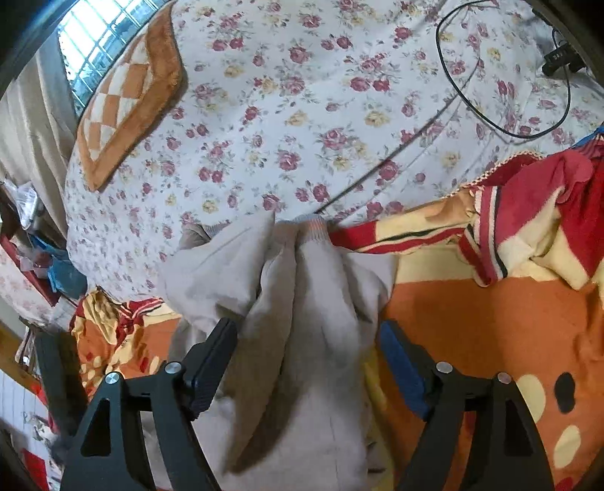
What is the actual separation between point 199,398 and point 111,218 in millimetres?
604

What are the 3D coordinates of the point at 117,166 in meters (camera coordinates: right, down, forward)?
(-0.406, -0.198, 0.348)

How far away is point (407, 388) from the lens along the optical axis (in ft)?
0.243

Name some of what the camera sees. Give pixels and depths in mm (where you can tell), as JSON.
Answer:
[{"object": "grey garment", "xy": [302, 303]}, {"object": "floral sheet", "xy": [302, 112], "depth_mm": 257}]

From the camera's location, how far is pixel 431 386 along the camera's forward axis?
6.4 centimetres

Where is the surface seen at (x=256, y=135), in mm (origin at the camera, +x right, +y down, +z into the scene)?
(-68, -170, 283)

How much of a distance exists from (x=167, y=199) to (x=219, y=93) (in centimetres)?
20.5

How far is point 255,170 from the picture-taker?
291 mm

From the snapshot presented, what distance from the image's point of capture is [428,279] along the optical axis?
196 mm

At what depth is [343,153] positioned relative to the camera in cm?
25.1

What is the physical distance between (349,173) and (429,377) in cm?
23.4

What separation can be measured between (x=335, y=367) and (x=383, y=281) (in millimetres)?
98

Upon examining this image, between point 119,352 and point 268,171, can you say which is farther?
point 119,352

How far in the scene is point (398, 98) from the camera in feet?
0.692

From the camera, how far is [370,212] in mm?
277

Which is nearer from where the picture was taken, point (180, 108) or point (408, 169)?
point (408, 169)

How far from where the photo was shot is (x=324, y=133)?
0.253 metres

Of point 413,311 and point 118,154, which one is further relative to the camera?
point 118,154
